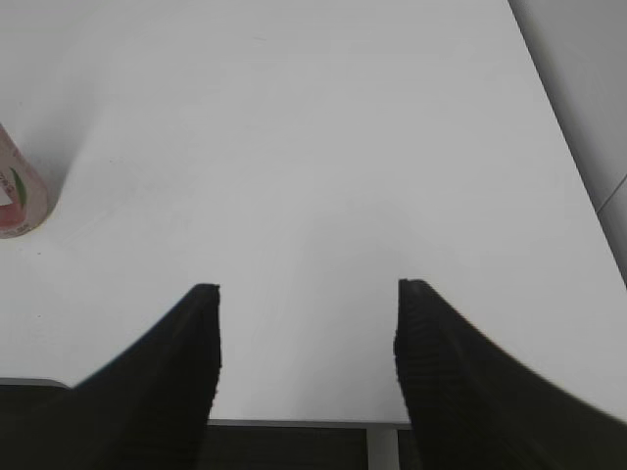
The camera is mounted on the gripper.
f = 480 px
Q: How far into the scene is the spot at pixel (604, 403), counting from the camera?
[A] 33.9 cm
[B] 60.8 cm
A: [A] 33.9 cm
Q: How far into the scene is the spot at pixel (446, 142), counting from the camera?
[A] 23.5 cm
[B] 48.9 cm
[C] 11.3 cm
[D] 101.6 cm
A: [B] 48.9 cm
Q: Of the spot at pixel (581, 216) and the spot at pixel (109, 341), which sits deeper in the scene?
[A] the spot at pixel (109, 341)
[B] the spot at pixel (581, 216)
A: [B] the spot at pixel (581, 216)
